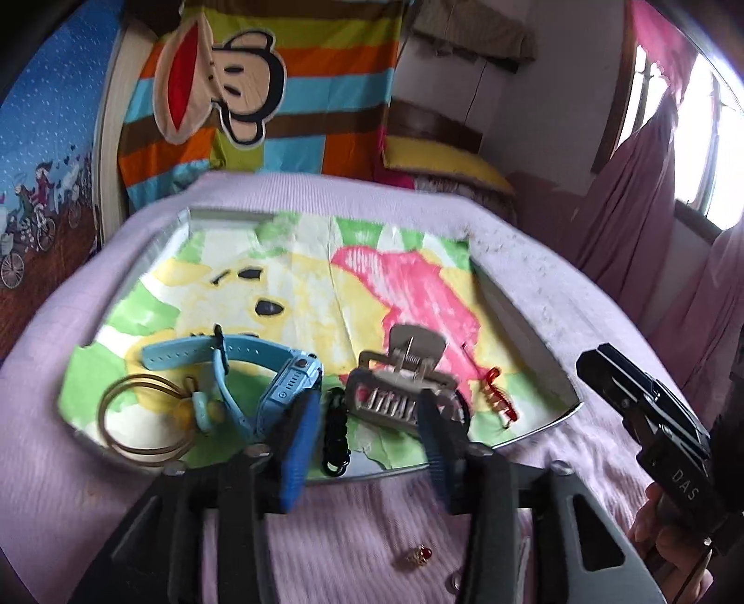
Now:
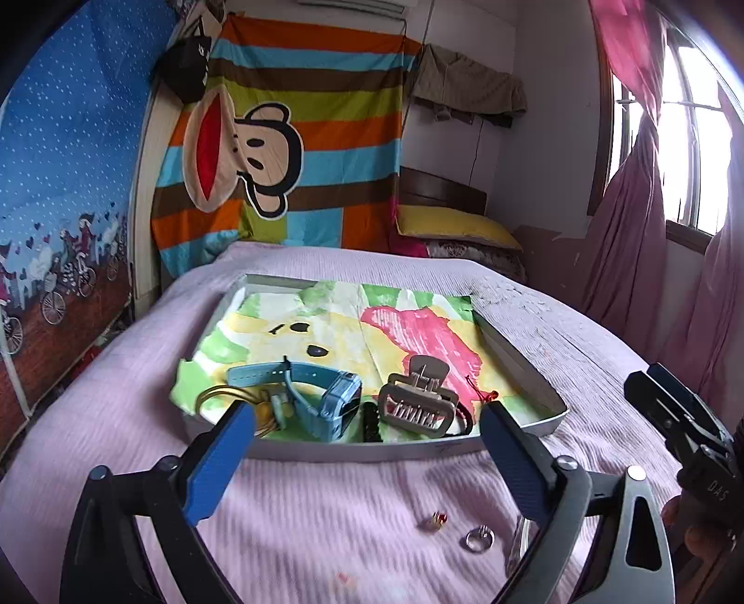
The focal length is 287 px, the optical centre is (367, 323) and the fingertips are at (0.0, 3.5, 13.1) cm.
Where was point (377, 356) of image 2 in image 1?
[349, 314]
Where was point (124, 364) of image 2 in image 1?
[29, 350]
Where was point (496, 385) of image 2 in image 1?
[497, 360]
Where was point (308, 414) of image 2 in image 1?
[241, 426]
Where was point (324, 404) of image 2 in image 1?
[260, 417]
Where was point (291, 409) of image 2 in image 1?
[221, 412]
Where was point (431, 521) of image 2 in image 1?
[411, 556]
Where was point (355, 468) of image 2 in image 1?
[312, 492]
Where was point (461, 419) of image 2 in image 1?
[456, 409]
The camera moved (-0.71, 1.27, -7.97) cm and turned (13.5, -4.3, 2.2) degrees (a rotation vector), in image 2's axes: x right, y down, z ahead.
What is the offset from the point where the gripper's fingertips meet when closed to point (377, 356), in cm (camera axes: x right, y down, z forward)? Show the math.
In image 1: (349, 314)
Lens distortion: small
Corrected for the turn = (349, 314) rotated by (-13.5, 4.3, -2.2) degrees = (371, 383)
Disparity in y = 383 - 356 = 27 px
Pixels from centre = 383 - 323 = 60 px
Depth = (focal length * move down - pixels from centre * move ahead) / disparity = (287 * 1.27 - 60 * (-7.97)) / 27 = (364.49 - (-478.2)) / 27 = 842.69 / 27 = 31.2 cm
Right of the camera = (x - centre x) * depth / focal length = (377 - 367) * 31.2 / 287 = 1.1 cm
Down from the camera = (y - centre y) * depth / focal length = (356 - 323) * 31.2 / 287 = 3.6 cm
From the fingertips = (right, down, depth) - fingertips = (1.1, 3.6, 31.2) - (0.0, 3.5, 13.1) = (1.1, 0.1, 18.1) cm
Is that point where the fingertips would close? no
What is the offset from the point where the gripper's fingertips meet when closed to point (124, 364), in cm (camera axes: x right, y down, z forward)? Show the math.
In image 1: (29, 350)
Lens distortion: too large to triangulate
Depth ~ 17.0 cm
Right of the camera ~ -20.0 cm
Down from the camera ~ 3.3 cm
From the fingertips = (right, down, depth) - fingertips = (-20.0, 3.3, 17.0) - (0.0, 3.5, 13.1) = (-20.0, -0.2, 3.9) cm
Is that point where the fingertips would close? no
